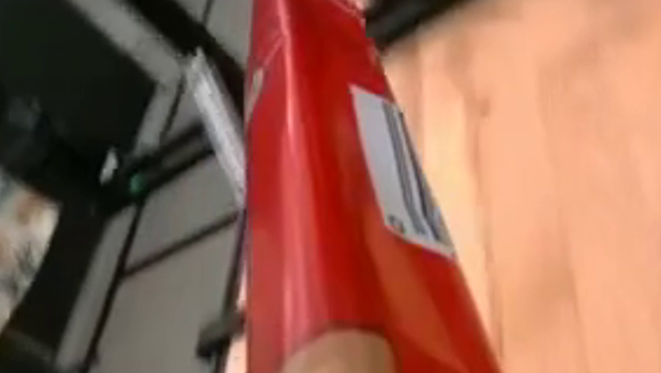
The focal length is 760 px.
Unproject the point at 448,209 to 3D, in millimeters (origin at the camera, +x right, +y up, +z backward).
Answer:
(80, -17, -539)

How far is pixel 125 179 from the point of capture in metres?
0.906

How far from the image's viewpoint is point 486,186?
0.531m

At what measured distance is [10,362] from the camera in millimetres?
2378

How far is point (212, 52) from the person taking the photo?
2.460 ft

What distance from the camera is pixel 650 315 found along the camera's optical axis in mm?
395

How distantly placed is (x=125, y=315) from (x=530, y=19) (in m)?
2.161

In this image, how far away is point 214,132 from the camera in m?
0.745

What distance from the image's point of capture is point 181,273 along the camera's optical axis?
245.5cm

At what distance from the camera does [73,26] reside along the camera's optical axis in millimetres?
3315

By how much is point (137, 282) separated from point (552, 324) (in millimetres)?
2363

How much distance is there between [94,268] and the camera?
2.835 m

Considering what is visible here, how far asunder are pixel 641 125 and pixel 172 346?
1913 mm

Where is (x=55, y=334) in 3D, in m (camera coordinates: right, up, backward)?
(-0.979, -0.522, -2.562)

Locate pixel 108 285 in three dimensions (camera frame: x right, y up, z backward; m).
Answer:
(-0.840, -0.371, -2.772)
